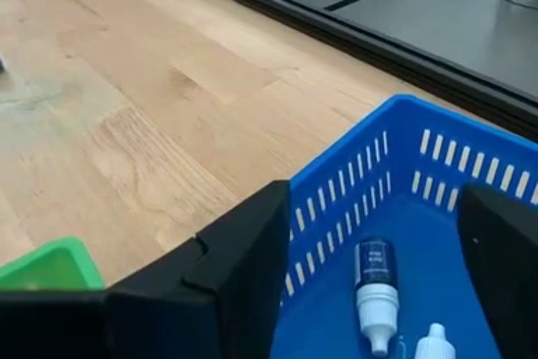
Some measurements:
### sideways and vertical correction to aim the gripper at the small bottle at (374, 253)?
right: 0.9 centimeters; down: 6.7 centimeters

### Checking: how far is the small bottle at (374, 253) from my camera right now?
19.7 centimeters

